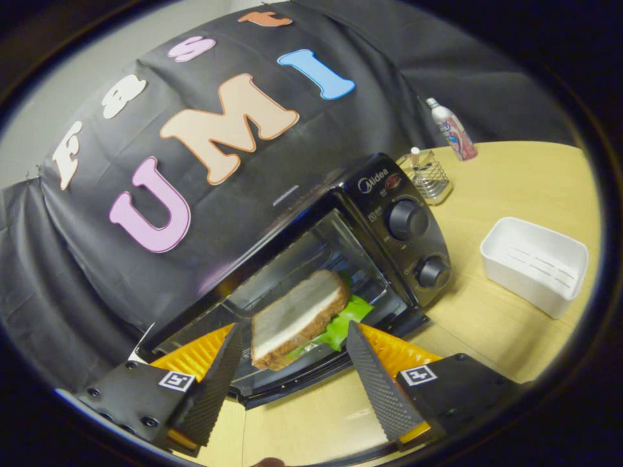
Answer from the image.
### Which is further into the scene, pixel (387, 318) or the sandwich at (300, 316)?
Pixel (387, 318)

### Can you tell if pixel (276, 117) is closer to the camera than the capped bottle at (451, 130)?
No

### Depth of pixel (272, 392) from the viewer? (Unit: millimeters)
Approximately 180 mm

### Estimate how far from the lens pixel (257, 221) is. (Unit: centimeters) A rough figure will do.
Approximately 61 cm

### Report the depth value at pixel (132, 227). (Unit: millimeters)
Approximately 521 mm

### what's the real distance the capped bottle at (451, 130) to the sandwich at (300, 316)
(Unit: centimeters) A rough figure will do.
Approximately 53 cm

